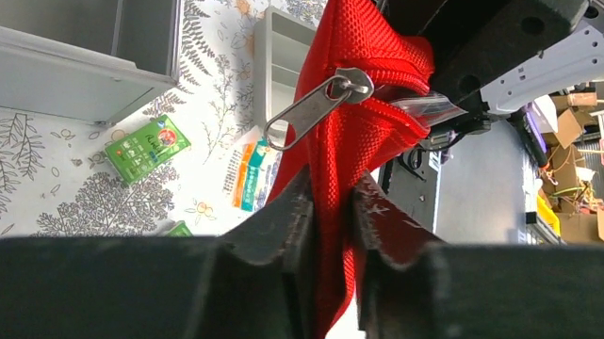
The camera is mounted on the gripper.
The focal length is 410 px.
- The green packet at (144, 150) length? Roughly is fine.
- About 0.06 meters
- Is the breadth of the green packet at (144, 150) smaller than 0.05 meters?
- Yes
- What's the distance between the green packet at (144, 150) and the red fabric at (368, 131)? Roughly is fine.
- About 0.27 meters
